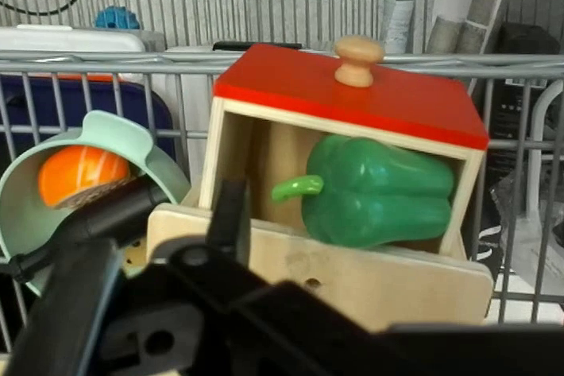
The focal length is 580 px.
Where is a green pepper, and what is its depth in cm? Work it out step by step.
Location: (375, 188)
Opposite edges: (284, 182), (449, 205)
Apparent span = √((449 − 284)² + (205 − 182)²) = 167 px
True span ≈ 6.6 cm
Distance from the camera = focal length × true span / apparent span = 580 × 6.6 / 167 = 22.9 cm
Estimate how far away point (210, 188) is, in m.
0.249
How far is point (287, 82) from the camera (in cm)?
25.3
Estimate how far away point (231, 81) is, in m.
0.240
